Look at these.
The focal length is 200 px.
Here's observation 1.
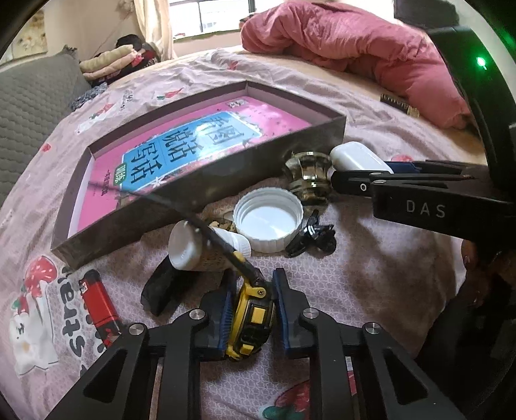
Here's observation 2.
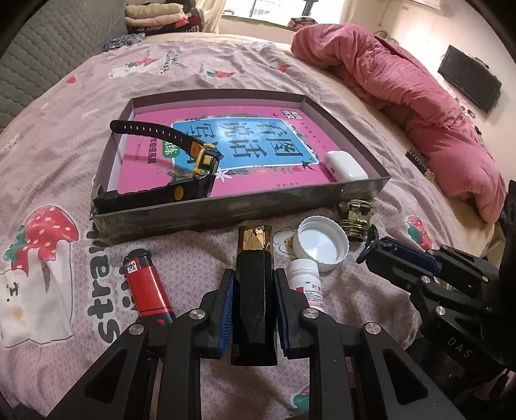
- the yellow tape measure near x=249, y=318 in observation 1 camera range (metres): 0.08
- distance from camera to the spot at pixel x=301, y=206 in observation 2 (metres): 0.18
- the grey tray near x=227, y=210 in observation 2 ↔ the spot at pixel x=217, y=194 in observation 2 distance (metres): 0.03
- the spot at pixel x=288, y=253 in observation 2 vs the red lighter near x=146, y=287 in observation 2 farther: spot at pixel x=288, y=253 in observation 2
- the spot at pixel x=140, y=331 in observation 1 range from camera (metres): 0.06
